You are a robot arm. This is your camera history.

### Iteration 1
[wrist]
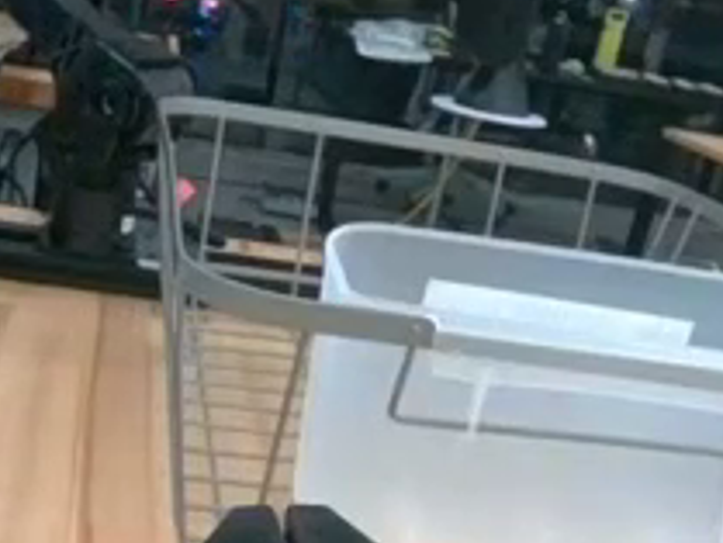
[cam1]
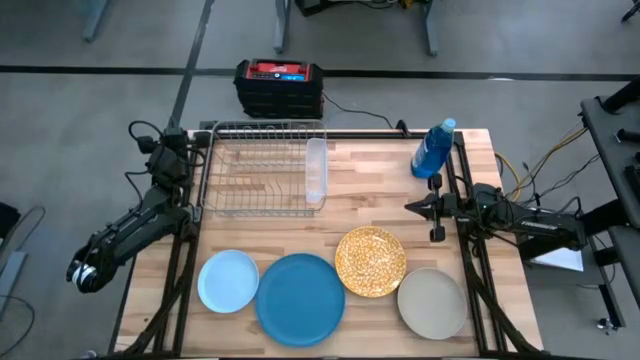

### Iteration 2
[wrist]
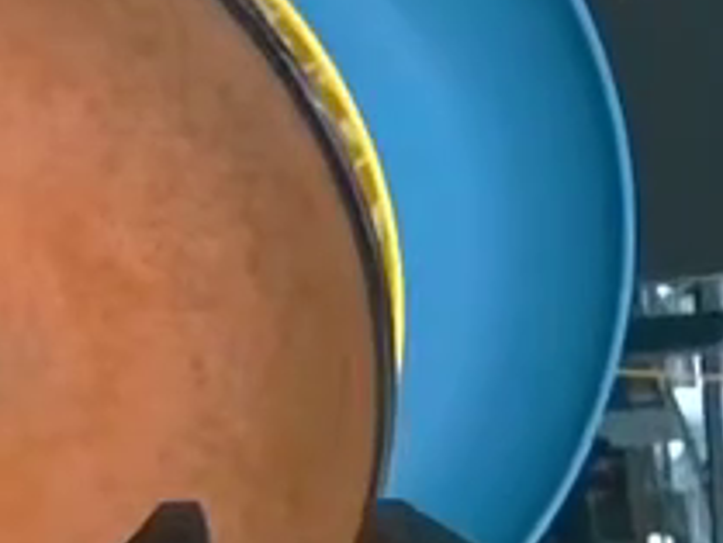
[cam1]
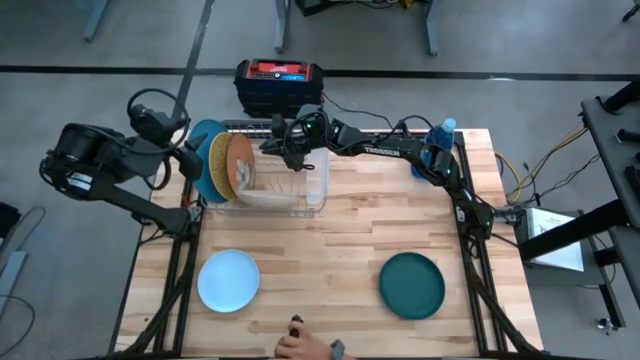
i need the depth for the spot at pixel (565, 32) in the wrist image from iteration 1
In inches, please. 177.4
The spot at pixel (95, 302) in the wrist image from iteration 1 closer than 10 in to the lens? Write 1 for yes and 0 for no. 0
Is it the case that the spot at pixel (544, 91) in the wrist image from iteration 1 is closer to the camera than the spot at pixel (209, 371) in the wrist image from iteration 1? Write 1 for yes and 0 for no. 0
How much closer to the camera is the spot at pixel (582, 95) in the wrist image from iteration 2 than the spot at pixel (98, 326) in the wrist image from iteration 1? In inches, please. 15.5
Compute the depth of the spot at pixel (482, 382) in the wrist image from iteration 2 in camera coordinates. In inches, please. 11.5
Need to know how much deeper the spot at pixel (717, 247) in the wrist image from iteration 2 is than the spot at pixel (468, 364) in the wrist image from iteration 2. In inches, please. 147.5
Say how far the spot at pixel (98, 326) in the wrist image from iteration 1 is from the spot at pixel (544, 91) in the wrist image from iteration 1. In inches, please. 147.5
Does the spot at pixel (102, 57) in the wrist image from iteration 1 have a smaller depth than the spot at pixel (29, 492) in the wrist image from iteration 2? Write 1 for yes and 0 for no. 0
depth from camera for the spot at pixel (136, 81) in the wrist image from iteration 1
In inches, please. 26.8
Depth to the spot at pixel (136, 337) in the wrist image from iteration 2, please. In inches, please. 8.1
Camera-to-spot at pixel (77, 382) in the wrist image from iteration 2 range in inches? 8.2
